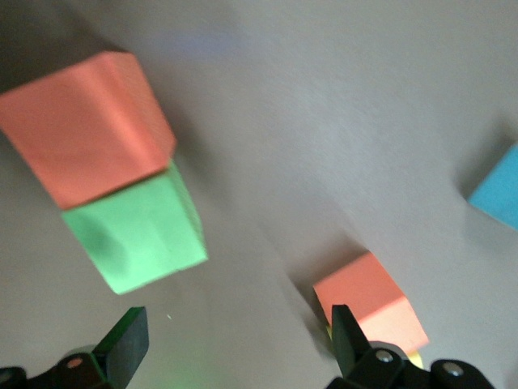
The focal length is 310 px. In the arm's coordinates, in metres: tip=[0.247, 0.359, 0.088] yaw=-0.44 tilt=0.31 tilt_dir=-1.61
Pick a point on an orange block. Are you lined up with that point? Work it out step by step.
Orange block: pixel (87, 125)
Spot straight below the gripper: (230, 224)
Gap right in the image ~ -0.068 m
Gap up in the image ~ 0.093 m
Image right, in the arm's axes = (cos(yaw), sin(yaw)) = (cos(-0.44), sin(-0.44)) = (0.905, -0.426)
Image up, in the arm's axes = (-sin(yaw), cos(yaw)) = (0.426, 0.905)
Move = gap right * image right + gap up * image up = -0.068 * (0.905, -0.426) + 0.093 * (0.426, 0.905) = (-0.022, 0.113) m
New position = tip + move = (0.247, 0.359) + (-0.022, 0.113) = (0.225, 0.472) m
Length of the move = sqrt((-0.022)**2 + 0.113**2) = 0.115 m
Lined up (within 0.02 m)? 0.115 >= 0.02, so no
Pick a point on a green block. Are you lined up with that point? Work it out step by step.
Green block: pixel (141, 234)
Spot straight below the gripper: (230, 224)
Gap right in the image ~ -0.052 m
Gap up in the image ~ 0.032 m, after correcting for the viewing angle (in raw pixels, the point is below the landing spot)
Image right, in the arm's axes = (cos(yaw), sin(yaw)) = (cos(-0.44), sin(-0.44)) = (0.905, -0.426)
Image up, in the arm's axes = (-sin(yaw), cos(yaw)) = (0.426, 0.905)
Move = gap right * image right + gap up * image up = -0.052 * (0.905, -0.426) + 0.032 * (0.426, 0.905) = (-0.033, 0.051) m
New position = tip + move = (0.247, 0.359) + (-0.033, 0.051) = (0.214, 0.410) m
Length of the move = sqrt((-0.033)**2 + 0.051**2) = 0.061 m
Lined up (within 0.02 m)? 0.061 >= 0.02, so no
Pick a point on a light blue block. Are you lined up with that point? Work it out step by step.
Light blue block: pixel (495, 196)
Spot straight below the gripper: (230, 224)
Gap right in the image ~ 0.216 m
Gap up in the image ~ 0.016 m
Image right, in the arm's axes = (cos(yaw), sin(yaw)) = (cos(-0.44), sin(-0.44)) = (0.905, -0.426)
Image up, in the arm's axes = (-sin(yaw), cos(yaw)) = (0.426, 0.905)
Move = gap right * image right + gap up * image up = 0.216 * (0.905, -0.426) + 0.016 * (0.426, 0.905) = (0.202, -0.078) m
New position = tip + move = (0.247, 0.359) + (0.202, -0.078) = (0.449, 0.281) m
Length of the move = sqrt(0.202**2 + (-0.078)**2) = 0.217 m
Lined up (within 0.02 m)? 0.217 >= 0.02, so no
